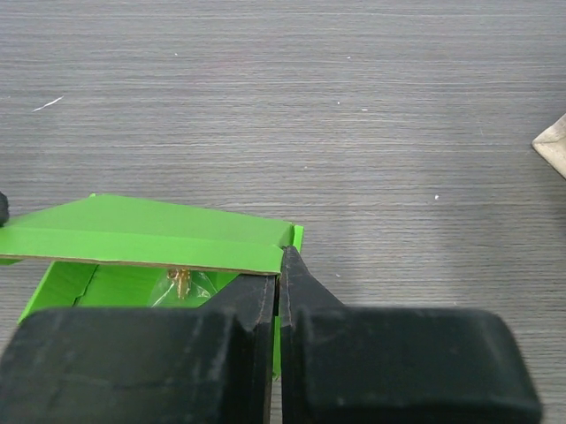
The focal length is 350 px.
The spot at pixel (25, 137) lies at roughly 26.1cm from the camera.
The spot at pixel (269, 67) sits 30.0cm from the camera.
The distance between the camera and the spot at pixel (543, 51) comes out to 31.1cm.
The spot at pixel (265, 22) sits 33.1cm from the camera.
